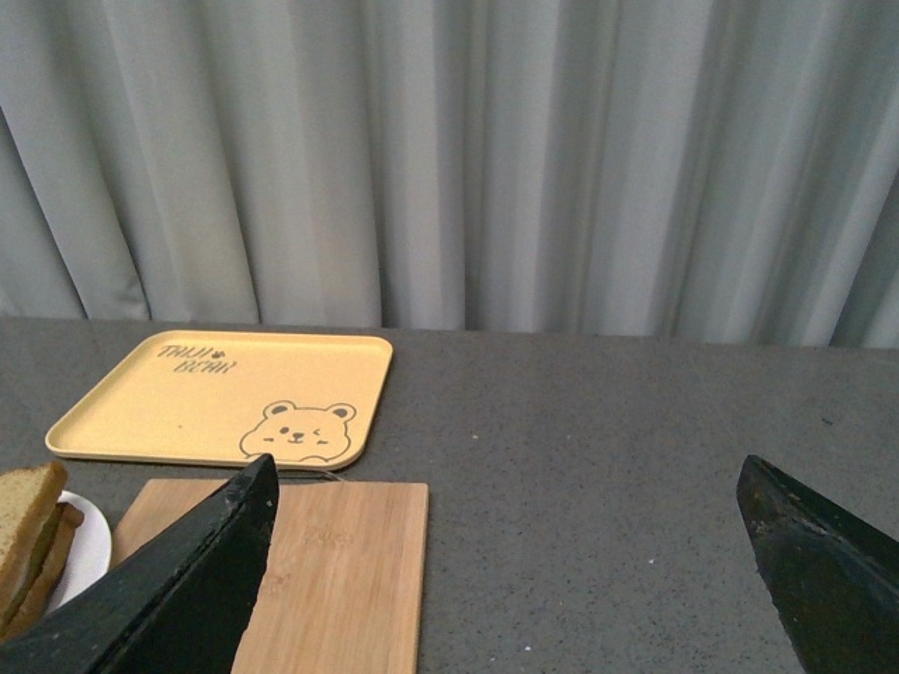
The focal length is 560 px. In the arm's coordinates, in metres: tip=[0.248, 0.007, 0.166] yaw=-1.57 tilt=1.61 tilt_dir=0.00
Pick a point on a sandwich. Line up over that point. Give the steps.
Sandwich: pixel (30, 542)
Where the gripper would land: below the image
Gap right in the image ≈ -0.283 m
Gap up in the image ≈ 0.176 m
Image right, in the arm's axes = (cos(yaw), sin(yaw)) = (cos(-1.57), sin(-1.57)) = (0.001, -1.000)
Image up, in the arm's axes = (-sin(yaw), cos(yaw)) = (1.000, 0.001)
Move = gap right × image right + gap up × image up = -0.283 × (0.001, -1.000) + 0.176 × (1.000, 0.001) = (0.176, 0.283) m
New position = tip + move = (0.248, 0.007) + (0.176, 0.283) = (0.424, 0.290) m
Distance to move = √(0.176² + 0.283²) = 0.333 m
Lined up to begin with (within 0.02 m)? 0.333 ≥ 0.02, so no
